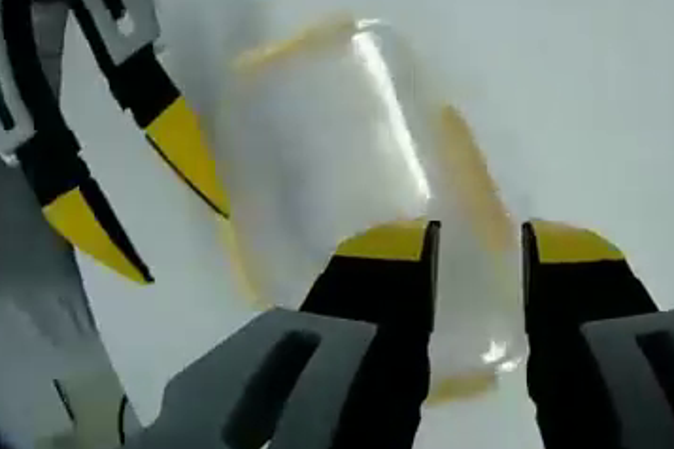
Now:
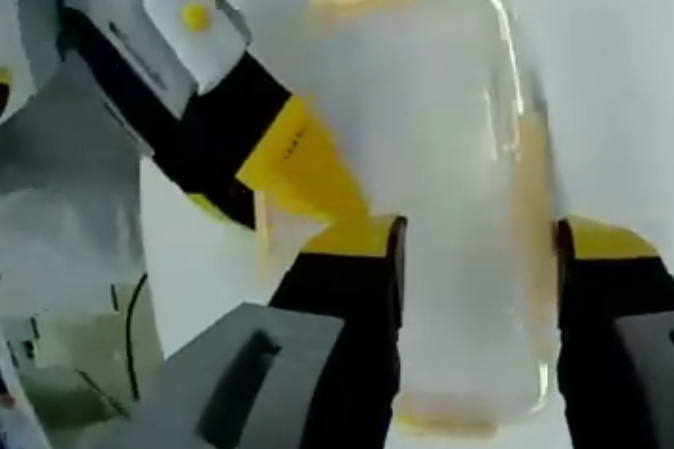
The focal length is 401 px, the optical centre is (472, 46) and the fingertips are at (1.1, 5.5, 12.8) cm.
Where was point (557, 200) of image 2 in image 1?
[493, 202]
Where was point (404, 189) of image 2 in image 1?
[353, 218]
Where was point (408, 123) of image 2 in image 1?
[342, 157]
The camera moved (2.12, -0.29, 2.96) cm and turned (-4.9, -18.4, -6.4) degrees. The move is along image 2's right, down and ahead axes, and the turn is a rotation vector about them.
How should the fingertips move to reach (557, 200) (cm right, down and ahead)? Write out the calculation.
In image 1: (493, 202)
Lens distortion: too large to triangulate
Depth ≈ 18.4 cm
Right of the camera ≈ 4.2 cm
Down from the camera ≈ 7.6 cm
From the fingertips = (right, down, depth) − fingertips = (4.2, 7.6, 18.4) − (1.1, 5.5, 12.8) = (3.1, 2.1, 5.6) cm
Is that point where the fingertips would close? no
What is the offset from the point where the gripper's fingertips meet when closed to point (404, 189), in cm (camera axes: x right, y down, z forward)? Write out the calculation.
In image 1: (353, 218)
Lens distortion: too large to triangulate
Depth ≈ 20.2 cm
Right of the camera ≈ -3.6 cm
Down from the camera ≈ 7.7 cm
From the fingertips = (right, down, depth) − fingertips = (-3.6, 7.7, 20.2) − (1.1, 5.5, 12.8) = (-4.7, 2.2, 7.4) cm
Is that point where the fingertips would close? no
